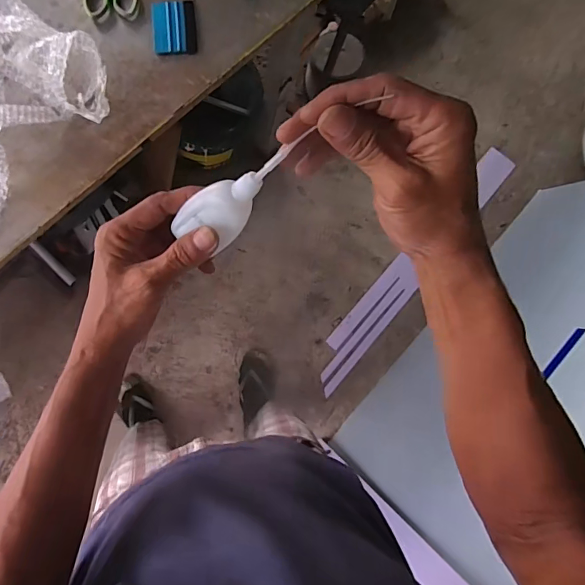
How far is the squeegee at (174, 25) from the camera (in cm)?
74.2
